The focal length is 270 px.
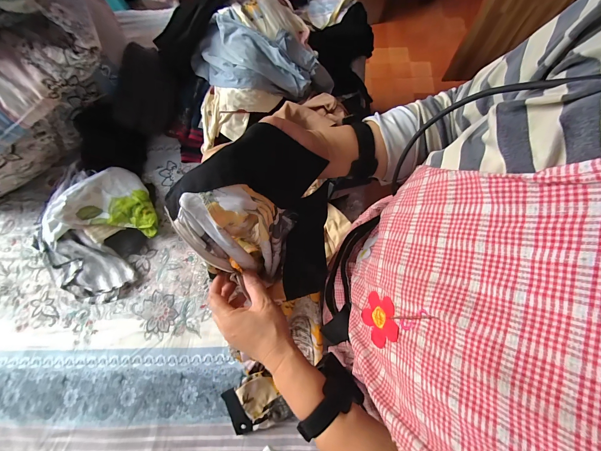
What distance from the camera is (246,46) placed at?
0.706 m

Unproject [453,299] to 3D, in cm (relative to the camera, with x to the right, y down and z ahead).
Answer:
(10.3, 5.0, 18.5)

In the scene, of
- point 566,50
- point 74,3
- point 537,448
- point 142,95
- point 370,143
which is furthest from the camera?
point 142,95

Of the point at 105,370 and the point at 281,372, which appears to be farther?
the point at 105,370

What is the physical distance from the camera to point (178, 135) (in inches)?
32.27

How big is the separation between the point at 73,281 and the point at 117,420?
36.5cm

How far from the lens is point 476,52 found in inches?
47.23

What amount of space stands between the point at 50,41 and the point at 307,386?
0.886 m

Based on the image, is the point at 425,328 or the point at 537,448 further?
the point at 425,328

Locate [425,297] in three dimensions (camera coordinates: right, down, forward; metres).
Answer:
(0.091, 0.052, 0.199)

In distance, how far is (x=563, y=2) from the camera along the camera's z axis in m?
1.018

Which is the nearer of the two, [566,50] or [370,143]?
[566,50]

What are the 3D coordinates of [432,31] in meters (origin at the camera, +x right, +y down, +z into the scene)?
(0.719, -1.054, 1.533)

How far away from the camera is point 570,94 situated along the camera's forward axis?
0.164 meters

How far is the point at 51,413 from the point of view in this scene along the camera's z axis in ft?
2.007

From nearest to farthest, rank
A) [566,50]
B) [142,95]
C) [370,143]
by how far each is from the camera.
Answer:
[566,50]
[370,143]
[142,95]

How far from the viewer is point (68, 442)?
23.35 inches

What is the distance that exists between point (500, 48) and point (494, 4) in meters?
0.191

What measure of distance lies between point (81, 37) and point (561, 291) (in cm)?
90.5

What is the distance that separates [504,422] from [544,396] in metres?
0.027

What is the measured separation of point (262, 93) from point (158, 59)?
0.346 m

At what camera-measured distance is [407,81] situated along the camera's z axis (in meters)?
1.474

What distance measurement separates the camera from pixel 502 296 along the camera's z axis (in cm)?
16.6
